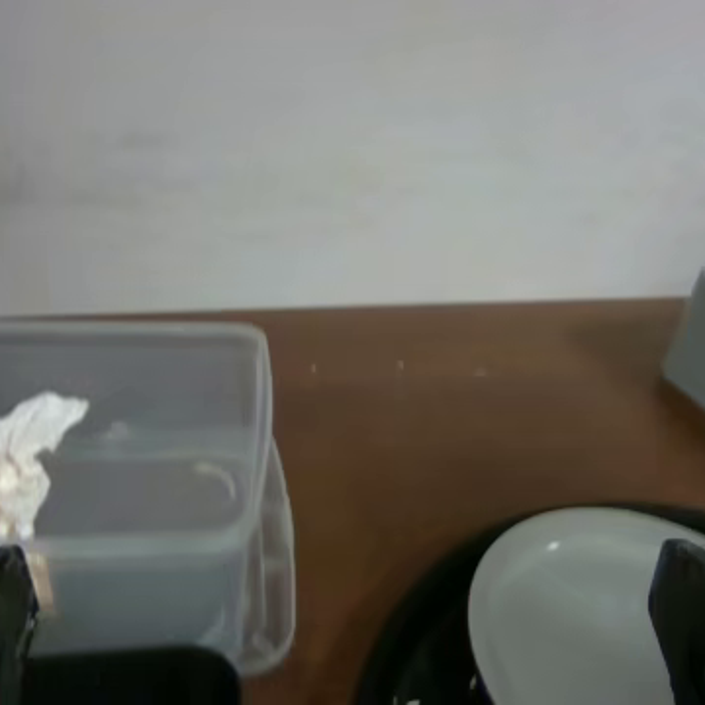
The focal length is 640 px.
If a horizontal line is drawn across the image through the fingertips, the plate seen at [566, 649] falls below it.
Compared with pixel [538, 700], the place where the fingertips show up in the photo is higher.
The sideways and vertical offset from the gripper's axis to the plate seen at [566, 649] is 11 centimeters to the right and 21 centimeters down.
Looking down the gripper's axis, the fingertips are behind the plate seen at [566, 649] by 16 centimeters.
